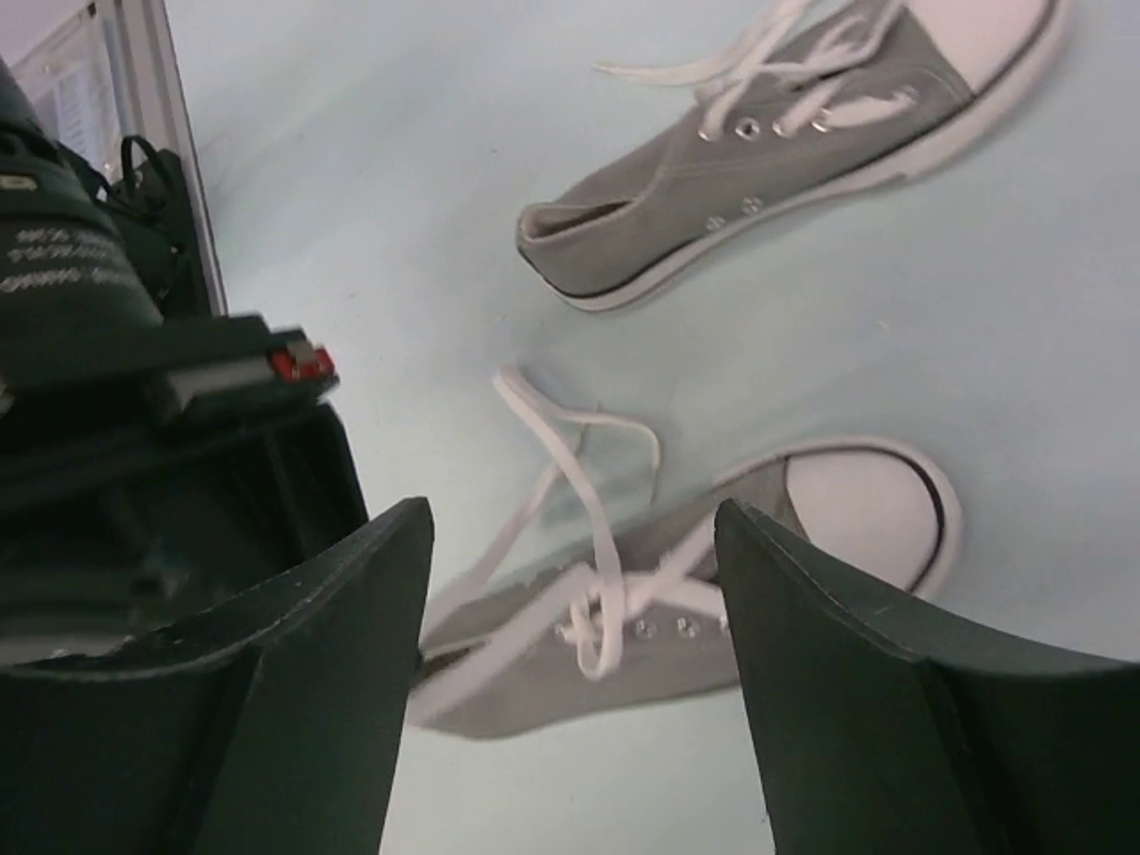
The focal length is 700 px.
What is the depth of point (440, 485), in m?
0.386
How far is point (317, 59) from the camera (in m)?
0.485
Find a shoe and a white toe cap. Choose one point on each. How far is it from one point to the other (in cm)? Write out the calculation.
Shoe: pixel (864, 102), depth ≈ 28.6 cm
White toe cap: pixel (864, 506), depth ≈ 26.5 cm
Difference in the image plane ≈ 16.5 cm
Depth difference = 28.6 − 26.5 = 2.1 cm
Straight-line distance = √(difference in the image plane² + depth difference²) = √(16.5² + 2.1²) = 16.6 cm
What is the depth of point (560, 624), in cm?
27.4
